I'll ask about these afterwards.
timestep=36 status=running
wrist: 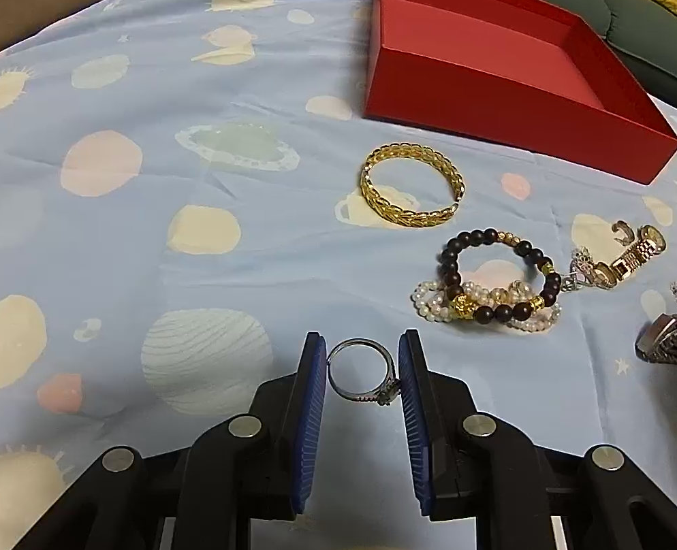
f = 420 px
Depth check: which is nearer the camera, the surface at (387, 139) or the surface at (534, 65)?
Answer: The surface at (387, 139).
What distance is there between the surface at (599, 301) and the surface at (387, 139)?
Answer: 0.155 m.
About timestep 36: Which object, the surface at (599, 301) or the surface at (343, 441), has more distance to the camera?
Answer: The surface at (599, 301).
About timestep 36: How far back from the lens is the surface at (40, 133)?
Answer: 0.205 m.
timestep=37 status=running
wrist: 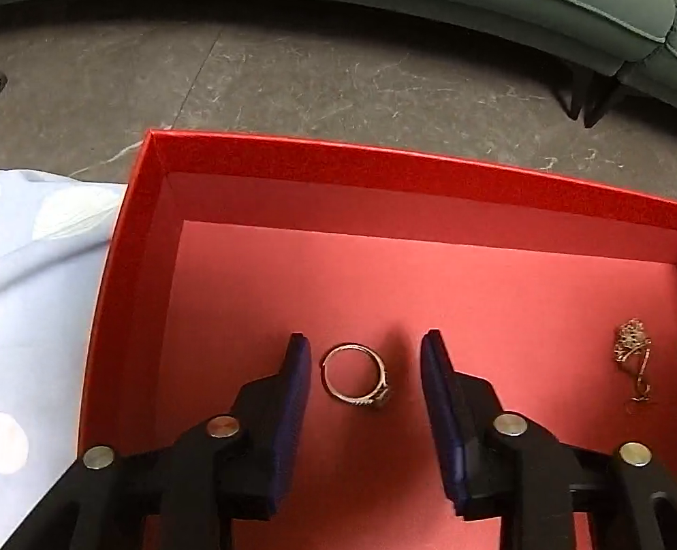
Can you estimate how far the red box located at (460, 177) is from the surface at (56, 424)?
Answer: 0.155 m.
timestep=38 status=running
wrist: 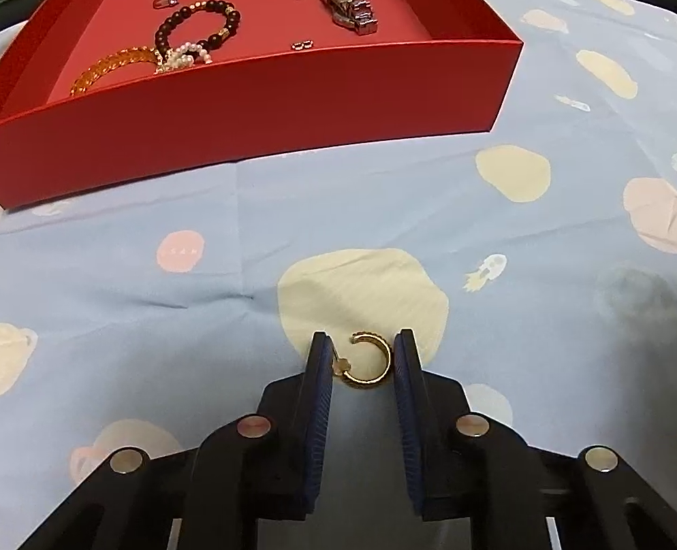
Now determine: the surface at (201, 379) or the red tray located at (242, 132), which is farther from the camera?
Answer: The red tray located at (242, 132).
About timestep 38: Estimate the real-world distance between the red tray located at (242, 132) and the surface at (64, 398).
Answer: 0.118 m.
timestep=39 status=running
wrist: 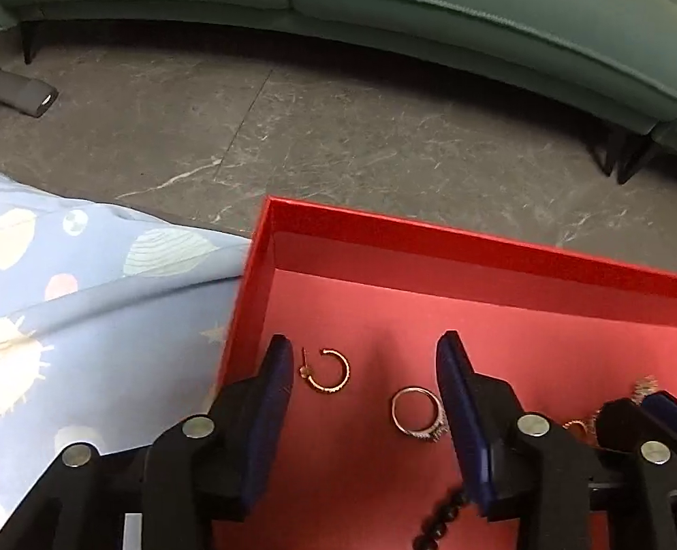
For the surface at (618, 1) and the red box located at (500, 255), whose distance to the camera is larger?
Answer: The surface at (618, 1).
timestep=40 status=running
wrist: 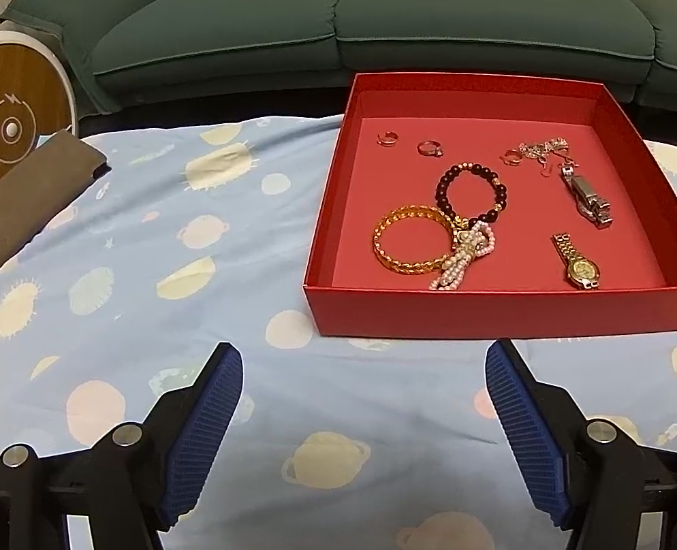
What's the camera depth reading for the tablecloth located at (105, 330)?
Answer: 0.271 m.
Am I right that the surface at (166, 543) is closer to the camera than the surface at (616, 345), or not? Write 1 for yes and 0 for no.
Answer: 1
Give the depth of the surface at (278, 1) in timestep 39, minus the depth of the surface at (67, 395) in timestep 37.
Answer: 0.417 m.
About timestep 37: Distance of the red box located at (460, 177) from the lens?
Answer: 0.118 m.
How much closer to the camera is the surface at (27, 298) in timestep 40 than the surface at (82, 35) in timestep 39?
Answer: 0.529 m.
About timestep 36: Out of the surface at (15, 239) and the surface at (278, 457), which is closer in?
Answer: The surface at (278, 457).
